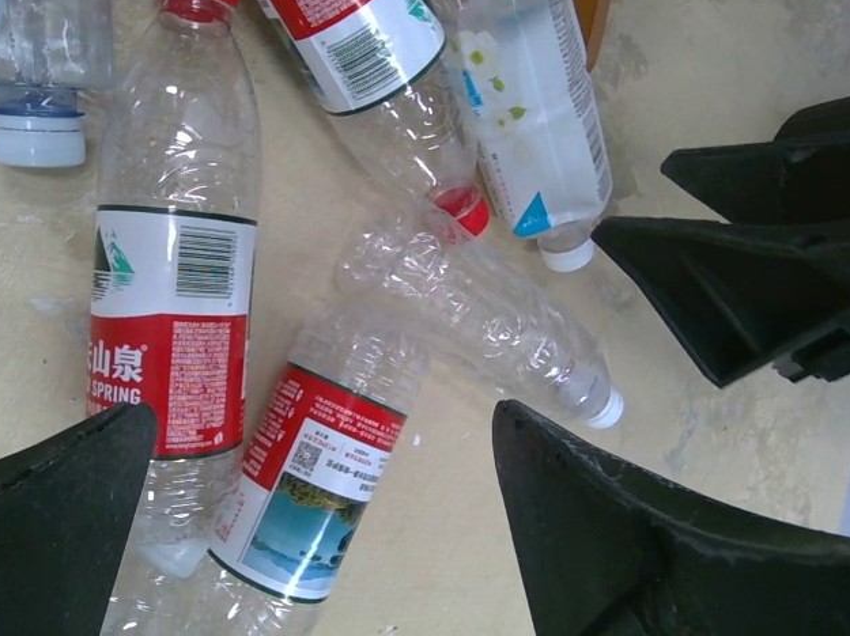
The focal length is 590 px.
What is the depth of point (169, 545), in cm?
23.2
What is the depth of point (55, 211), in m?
0.24
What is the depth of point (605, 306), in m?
0.42
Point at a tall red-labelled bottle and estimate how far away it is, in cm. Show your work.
Pixel: (178, 193)
Edges: (94, 274), (250, 282)
Apparent size = sqrt((250 - 94)**2 + (282 - 274)**2) = 156 px
True size ~ 5.6 cm
Distance from the camera = focal length * true size / apparent size = 590 * 5.6 / 156 = 21.2 cm
